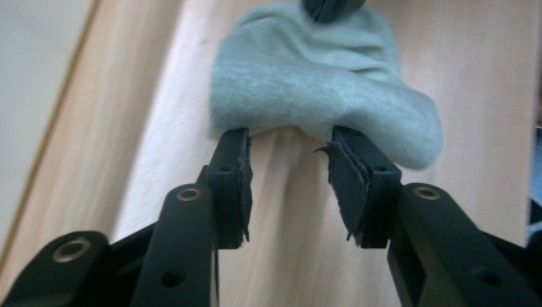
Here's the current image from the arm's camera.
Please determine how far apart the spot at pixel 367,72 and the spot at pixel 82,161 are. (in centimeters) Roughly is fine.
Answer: 13 centimeters
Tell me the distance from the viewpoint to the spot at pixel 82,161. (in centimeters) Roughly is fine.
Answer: Its depth is about 13 centimeters.
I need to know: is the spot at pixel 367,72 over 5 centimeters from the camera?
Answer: yes
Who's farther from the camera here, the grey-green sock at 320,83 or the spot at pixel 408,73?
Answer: The spot at pixel 408,73, I'd say.
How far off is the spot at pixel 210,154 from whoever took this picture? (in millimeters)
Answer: The camera is 126 millimeters from the spot at pixel 210,154.
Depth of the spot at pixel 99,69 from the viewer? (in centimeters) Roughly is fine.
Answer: I'd estimate 13 centimeters.
